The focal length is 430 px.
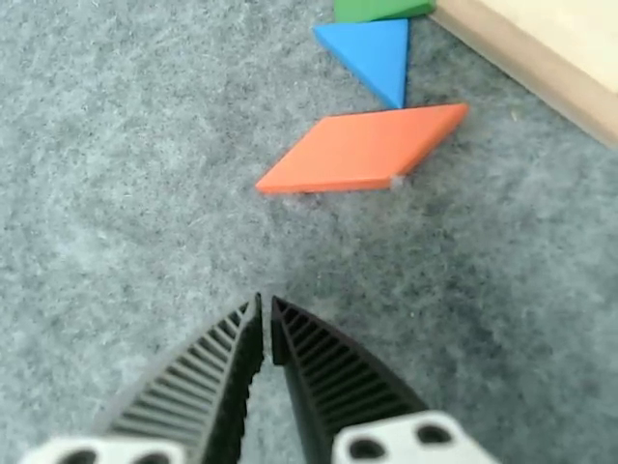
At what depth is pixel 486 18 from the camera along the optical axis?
133mm

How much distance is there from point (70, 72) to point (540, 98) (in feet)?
0.566

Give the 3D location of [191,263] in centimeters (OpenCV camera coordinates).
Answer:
(-4.1, 1.2, 15.1)

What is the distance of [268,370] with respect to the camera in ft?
0.444

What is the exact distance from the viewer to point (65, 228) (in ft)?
0.549

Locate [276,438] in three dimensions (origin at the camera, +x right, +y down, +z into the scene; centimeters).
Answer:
(-1.0, 6.4, 13.3)

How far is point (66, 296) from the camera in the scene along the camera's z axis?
16.3 cm

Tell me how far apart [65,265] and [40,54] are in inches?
3.55

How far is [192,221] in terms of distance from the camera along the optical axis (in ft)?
0.503

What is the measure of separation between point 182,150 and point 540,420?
140 millimetres

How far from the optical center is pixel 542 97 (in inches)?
5.06

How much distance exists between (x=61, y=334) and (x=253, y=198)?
0.089 metres

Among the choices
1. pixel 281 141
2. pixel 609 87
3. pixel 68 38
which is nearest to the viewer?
pixel 609 87

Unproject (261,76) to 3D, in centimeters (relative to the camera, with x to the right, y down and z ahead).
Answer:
(-1.7, -5.3, 15.3)

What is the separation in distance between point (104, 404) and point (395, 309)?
106 millimetres

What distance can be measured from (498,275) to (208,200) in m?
0.097

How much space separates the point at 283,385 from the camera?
0.439 ft

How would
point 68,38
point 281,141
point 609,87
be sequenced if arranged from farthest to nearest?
point 68,38 → point 281,141 → point 609,87

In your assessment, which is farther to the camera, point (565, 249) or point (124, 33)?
point (124, 33)

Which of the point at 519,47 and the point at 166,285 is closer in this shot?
the point at 519,47

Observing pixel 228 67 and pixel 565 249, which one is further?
pixel 228 67

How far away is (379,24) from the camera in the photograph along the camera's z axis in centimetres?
14.0

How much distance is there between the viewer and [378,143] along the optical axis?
132 mm
